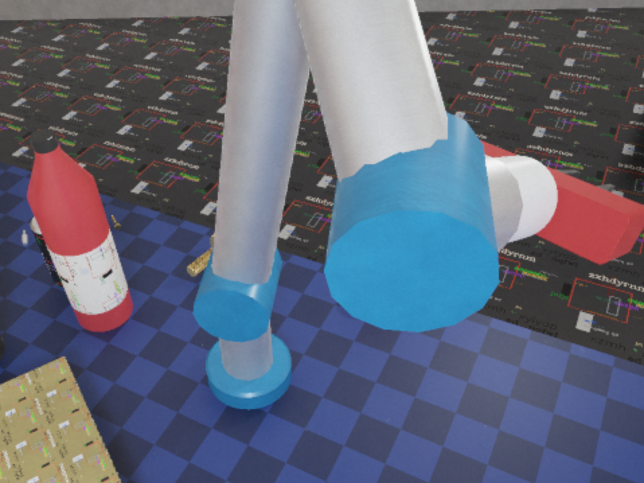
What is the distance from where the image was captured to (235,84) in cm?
51.6

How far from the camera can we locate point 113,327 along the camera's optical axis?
0.884 m

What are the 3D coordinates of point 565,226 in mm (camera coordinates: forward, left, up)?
(445, -164, 9)

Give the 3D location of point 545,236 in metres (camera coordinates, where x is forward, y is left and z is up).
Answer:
(0.454, -0.155, 0.002)

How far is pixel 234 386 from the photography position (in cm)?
77.0

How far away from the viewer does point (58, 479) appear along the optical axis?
64.6 centimetres

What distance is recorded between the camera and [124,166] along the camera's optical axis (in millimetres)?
2645

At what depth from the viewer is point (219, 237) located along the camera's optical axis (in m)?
0.633

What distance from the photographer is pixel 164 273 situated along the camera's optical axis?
97.6 cm

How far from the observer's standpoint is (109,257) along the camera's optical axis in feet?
2.691

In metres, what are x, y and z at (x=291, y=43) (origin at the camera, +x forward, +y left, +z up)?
(0.485, 0.026, 0.151)

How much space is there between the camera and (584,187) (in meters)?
0.461
